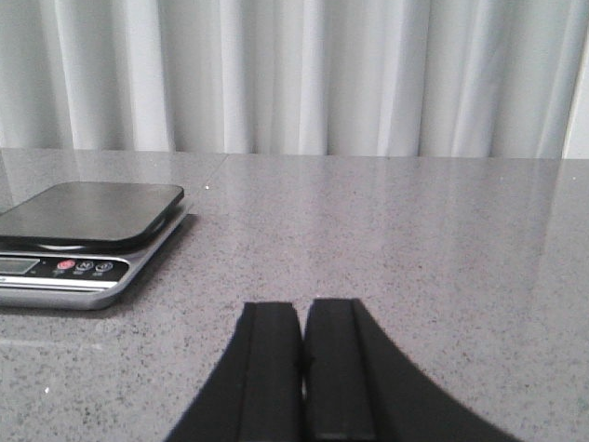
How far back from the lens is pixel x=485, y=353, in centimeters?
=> That's 28.9 centimeters.
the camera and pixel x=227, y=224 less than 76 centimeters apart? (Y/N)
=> Y
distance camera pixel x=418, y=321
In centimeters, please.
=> It's roughly 31.9 centimeters from the lens.
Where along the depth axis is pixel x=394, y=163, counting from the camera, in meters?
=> Looks like 0.738 meters.
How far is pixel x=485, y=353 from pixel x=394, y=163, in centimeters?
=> Looks like 48.4 centimeters.
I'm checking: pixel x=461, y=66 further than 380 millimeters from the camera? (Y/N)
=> Y
